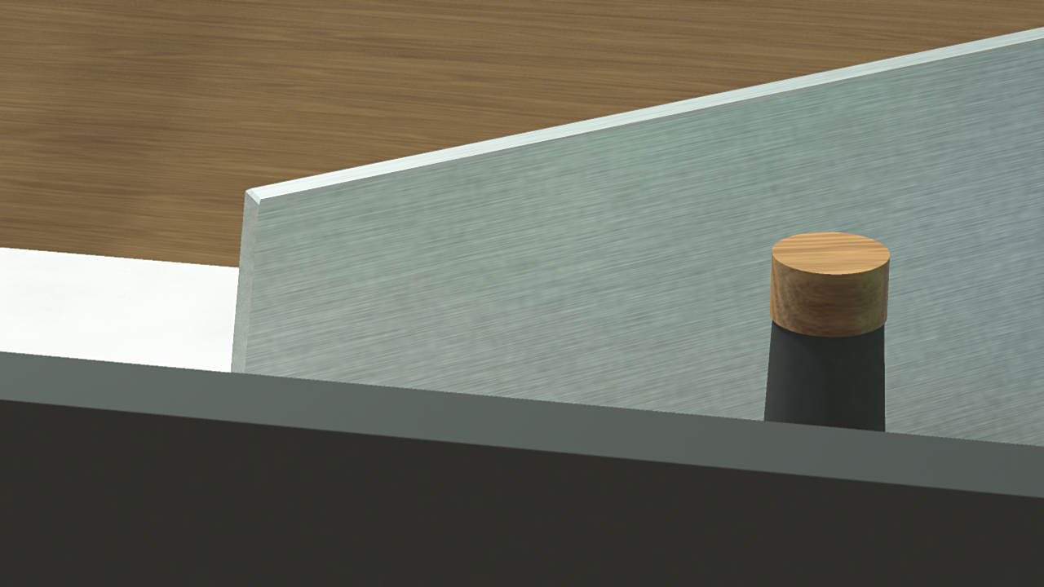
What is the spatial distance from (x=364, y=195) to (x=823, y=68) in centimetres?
306.0

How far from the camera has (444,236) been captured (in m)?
1.06

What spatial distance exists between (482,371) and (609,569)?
0.49 m

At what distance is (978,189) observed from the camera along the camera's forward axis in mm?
1170

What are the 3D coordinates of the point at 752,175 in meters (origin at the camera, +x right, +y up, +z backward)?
(0.070, 0.036, -1.111)

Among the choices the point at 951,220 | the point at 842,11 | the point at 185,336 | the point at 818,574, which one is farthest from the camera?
the point at 842,11

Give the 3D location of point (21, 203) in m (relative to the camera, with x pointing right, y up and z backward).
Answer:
(-0.497, 0.089, -3.650)

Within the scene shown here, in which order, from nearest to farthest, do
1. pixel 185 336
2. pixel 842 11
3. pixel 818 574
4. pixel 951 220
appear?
pixel 818 574, pixel 951 220, pixel 185 336, pixel 842 11

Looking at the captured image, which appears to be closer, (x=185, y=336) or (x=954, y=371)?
(x=954, y=371)

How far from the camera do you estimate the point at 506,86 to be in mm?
3998

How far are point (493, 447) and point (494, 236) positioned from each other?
468 millimetres

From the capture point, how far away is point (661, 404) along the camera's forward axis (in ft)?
3.75

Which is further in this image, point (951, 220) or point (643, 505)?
point (951, 220)

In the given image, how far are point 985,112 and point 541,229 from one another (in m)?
0.16

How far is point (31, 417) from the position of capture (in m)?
0.62

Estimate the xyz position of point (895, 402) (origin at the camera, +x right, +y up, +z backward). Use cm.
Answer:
(12.2, -3.6, -120.2)

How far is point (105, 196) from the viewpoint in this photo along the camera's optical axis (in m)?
3.67

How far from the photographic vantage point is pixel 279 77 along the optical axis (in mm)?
4023

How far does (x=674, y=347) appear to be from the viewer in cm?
113.2

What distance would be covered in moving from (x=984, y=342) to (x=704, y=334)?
4.79 inches

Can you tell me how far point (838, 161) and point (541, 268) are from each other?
107mm

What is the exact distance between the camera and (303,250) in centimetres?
103.0

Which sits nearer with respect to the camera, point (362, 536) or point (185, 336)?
point (362, 536)
